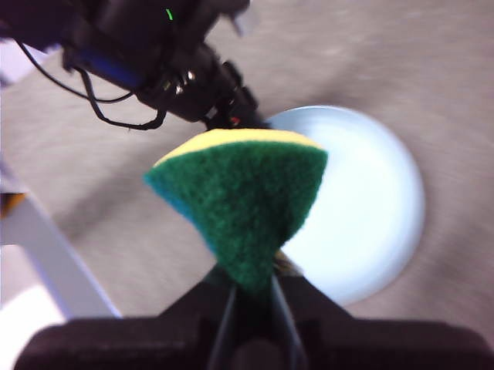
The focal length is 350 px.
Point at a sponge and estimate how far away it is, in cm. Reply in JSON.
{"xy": [244, 184], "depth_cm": 10.1}
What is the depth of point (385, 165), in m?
0.375
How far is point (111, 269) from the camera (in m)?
0.409
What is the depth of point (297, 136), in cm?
11.0
